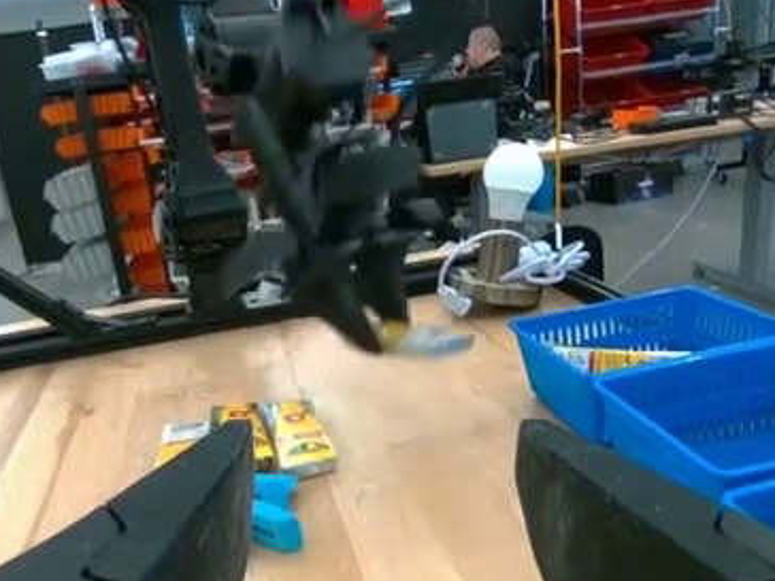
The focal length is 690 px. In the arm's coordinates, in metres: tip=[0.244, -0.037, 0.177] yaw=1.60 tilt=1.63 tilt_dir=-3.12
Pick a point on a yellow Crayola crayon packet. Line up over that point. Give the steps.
Yellow Crayola crayon packet: pixel (307, 456)
Going straight down, the gripper lands: below the picture
Error right in the picture: about -0.043 m
Error up in the picture: about 0.320 m
Picture right, in the arm's axes = (cos(yaw), sin(yaw)) = (cos(1.60), sin(1.60)) = (-0.029, 1.000)
Picture up, in the arm's axes = (-sin(yaw), cos(yaw)) = (-1.000, -0.029)
Move = error right * picture right + error up * picture up = -0.043 * (-0.029, 1.000) + 0.320 * (-1.000, -0.029) = (-0.319, -0.052) m
Goal = tip + move = (0.244, -0.037) + (-0.319, -0.052) = (-0.075, -0.089) m
Distance to move = sqrt((-0.319)^2 + (-0.052)^2) = 0.323 m
Lined up before moving (within 0.02 m)? 0.323 >= 0.02, so no
